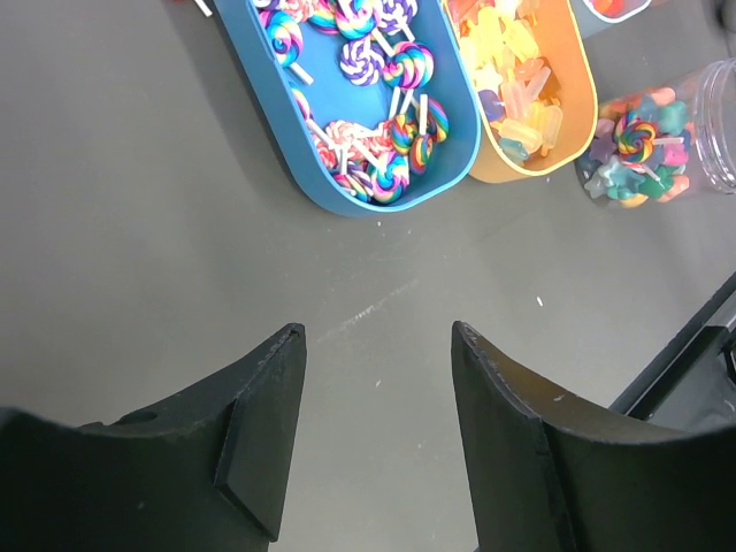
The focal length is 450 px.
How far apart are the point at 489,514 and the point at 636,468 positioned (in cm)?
6.1

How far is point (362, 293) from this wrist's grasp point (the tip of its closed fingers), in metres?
0.110

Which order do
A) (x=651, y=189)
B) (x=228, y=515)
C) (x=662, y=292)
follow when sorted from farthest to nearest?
(x=662, y=292)
(x=651, y=189)
(x=228, y=515)

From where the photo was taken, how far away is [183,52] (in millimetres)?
210

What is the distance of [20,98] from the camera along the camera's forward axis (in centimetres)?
18.1

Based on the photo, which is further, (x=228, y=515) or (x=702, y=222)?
(x=702, y=222)

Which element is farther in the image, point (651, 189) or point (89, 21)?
point (651, 189)

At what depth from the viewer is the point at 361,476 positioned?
0.260 m

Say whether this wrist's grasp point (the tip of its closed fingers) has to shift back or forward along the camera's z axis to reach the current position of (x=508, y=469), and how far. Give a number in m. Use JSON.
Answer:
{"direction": "back", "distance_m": 0.066}

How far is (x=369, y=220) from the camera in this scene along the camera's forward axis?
0.852 feet

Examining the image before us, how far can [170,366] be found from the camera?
0.210m

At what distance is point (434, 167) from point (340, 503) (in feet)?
0.655

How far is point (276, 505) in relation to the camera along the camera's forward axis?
4.36 inches

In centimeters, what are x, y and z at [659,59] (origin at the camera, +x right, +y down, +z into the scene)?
(25.7, -19.6, 40.0)

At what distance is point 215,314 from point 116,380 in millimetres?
51

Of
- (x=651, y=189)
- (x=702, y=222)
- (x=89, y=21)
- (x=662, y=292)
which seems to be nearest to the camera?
(x=89, y=21)

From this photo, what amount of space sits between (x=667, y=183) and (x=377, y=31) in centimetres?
22.5

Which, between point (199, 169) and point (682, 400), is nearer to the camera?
point (199, 169)

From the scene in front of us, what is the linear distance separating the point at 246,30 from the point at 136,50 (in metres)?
0.052

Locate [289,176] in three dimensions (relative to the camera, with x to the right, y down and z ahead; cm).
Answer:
(-4.5, -5.3, 23.6)

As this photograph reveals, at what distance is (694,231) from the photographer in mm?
432

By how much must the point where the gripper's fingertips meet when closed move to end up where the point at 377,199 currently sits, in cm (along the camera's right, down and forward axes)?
(0.1, -6.0, 8.8)

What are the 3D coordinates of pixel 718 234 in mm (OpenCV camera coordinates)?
(353, -44, 456)

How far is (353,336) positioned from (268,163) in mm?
105

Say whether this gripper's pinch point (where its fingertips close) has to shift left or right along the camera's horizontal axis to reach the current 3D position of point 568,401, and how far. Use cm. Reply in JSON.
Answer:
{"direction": "right", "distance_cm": 3.5}

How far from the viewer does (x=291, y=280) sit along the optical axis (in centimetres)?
23.8

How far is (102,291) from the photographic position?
19.6 centimetres
